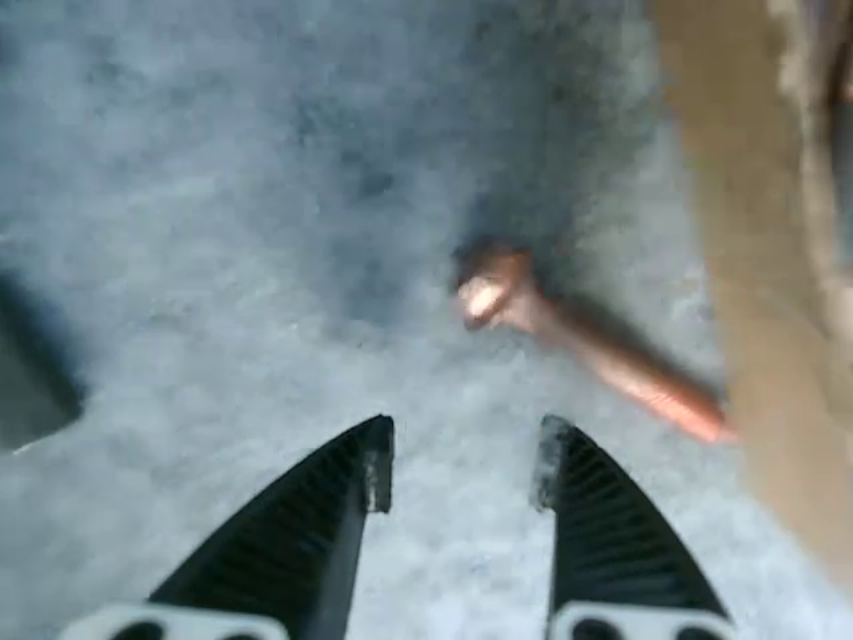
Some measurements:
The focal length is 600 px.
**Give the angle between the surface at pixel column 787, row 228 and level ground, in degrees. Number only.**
86

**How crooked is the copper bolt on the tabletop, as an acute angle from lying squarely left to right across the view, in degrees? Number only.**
29

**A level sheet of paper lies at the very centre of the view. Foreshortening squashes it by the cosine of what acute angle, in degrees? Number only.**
19

